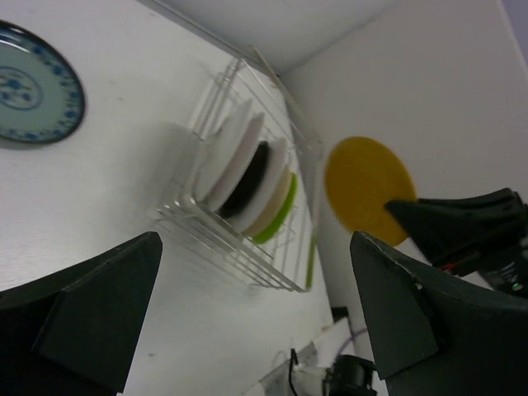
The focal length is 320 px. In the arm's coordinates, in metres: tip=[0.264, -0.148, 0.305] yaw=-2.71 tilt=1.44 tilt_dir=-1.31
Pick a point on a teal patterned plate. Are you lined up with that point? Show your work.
Teal patterned plate: pixel (43, 101)
Spot straight below the gripper: (13, 305)
Offset right in the picture ≈ -0.044 m (measured parallel to the ground, though from here the point appears right of the landing spot)
Offset up in the picture ≈ 0.227 m
Picture right, in the arm's axes = (cos(yaw), sin(yaw)) = (cos(-2.71), sin(-2.71)) = (-0.908, -0.418)
Picture up, in the arm's axes = (-sin(yaw), cos(yaw)) = (0.418, -0.908)
Move = offset right × picture right + offset up × picture up = -0.044 × (-0.908, -0.418) + 0.227 × (0.418, -0.908) = (0.135, -0.188) m
Target = tip + move = (0.264, -0.148) + (0.135, -0.188) = (0.399, -0.336) m
Length of the move = √(0.135² + (-0.188)²) = 0.231 m
Lined up (within 0.02 m)? 0.231 ≥ 0.02, so no
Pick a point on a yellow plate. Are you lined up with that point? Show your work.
Yellow plate: pixel (365, 176)
Spot straight below the gripper: (13, 305)
Offset right in the picture ≈ 0.209 m
Offset up in the picture ≈ 0.138 m
Picture right, in the arm's axes = (cos(yaw), sin(yaw)) = (cos(-2.71), sin(-2.71)) = (-0.908, -0.418)
Picture up, in the arm's axes = (-sin(yaw), cos(yaw)) = (0.418, -0.908)
Move = offset right × picture right + offset up × picture up = 0.209 × (-0.908, -0.418) + 0.138 × (0.418, -0.908) = (-0.132, -0.213) m
Target = tip + move = (0.264, -0.148) + (-0.132, -0.213) = (0.132, -0.361) m
Length of the move = √((-0.132)² + (-0.213)²) = 0.251 m
Lined up (within 0.02 m)? 0.251 ≥ 0.02, so no
